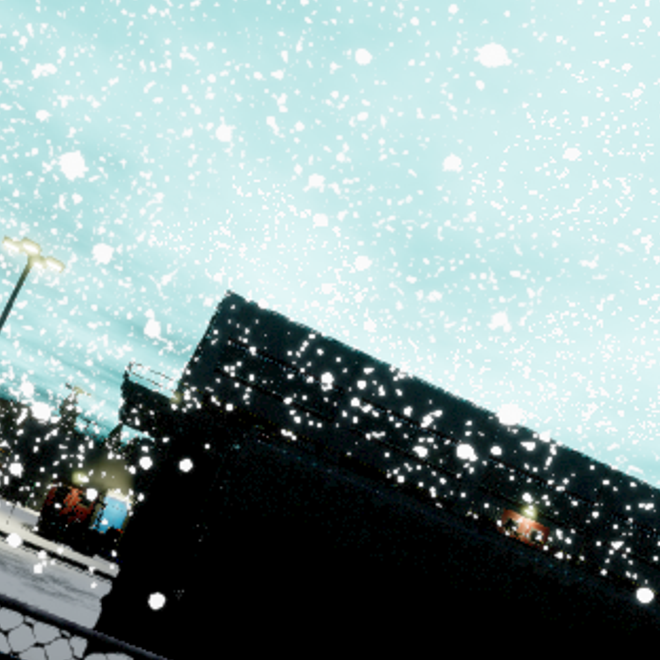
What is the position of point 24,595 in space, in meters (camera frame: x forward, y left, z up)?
(13.30, 6.64, -5.80)

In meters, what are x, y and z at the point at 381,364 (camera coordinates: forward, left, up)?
(38.58, -2.70, -2.20)

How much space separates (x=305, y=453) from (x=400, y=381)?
32.8m

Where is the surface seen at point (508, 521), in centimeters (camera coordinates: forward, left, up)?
(3863, -982, -1094)

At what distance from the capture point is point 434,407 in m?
38.9

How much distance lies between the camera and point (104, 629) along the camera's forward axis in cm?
675

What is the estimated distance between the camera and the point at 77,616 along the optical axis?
13488 millimetres

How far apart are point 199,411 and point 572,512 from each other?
22.7m

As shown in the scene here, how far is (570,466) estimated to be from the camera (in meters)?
40.6

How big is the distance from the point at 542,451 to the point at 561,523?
4182 mm

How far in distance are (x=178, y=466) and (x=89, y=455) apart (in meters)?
35.5

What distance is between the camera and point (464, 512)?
124 feet

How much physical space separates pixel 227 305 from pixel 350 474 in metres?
30.8

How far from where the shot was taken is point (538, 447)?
4031 cm

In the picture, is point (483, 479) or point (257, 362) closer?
point (257, 362)

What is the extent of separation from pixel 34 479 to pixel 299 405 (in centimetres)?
1715

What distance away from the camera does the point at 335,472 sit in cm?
625

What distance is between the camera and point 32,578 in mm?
15759

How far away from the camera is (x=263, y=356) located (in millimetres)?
36602
